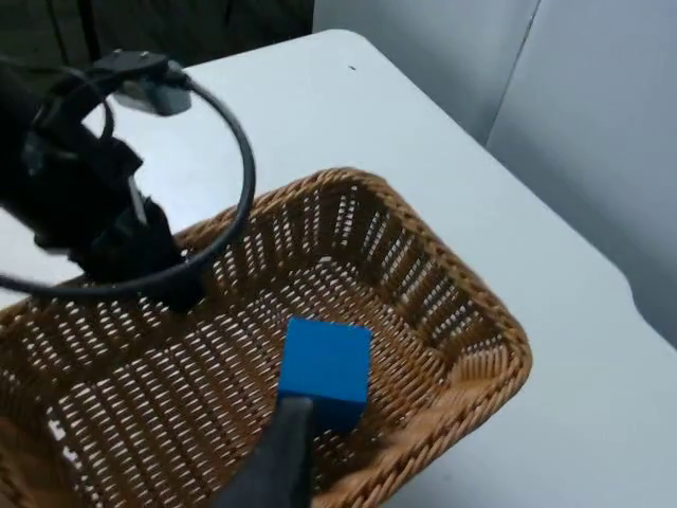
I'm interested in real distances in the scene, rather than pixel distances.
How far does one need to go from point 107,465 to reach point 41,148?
225 millimetres

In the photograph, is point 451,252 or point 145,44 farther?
point 145,44

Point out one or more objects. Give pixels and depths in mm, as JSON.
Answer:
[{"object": "basket", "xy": [465, 339], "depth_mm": 455}, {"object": "blue cube", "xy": [325, 370], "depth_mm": 374}]

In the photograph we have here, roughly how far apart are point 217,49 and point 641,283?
1666 mm

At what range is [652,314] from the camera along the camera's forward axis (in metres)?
0.72

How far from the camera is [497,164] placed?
0.76 meters

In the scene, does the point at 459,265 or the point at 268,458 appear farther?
the point at 459,265

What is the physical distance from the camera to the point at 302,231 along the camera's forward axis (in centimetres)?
50.9

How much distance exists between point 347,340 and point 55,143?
0.625ft

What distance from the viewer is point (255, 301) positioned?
1.703 feet

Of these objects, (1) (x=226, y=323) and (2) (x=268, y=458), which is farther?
(1) (x=226, y=323)

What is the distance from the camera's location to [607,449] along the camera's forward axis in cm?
54.3

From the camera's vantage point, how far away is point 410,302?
0.50 metres

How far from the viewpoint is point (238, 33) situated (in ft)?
6.92

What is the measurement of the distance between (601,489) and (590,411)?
70 millimetres

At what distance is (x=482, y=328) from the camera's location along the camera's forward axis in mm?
432

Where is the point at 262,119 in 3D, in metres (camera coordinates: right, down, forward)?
(-0.087, -0.179, 0.752)

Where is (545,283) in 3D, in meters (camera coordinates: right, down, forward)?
(0.209, 0.011, 0.651)
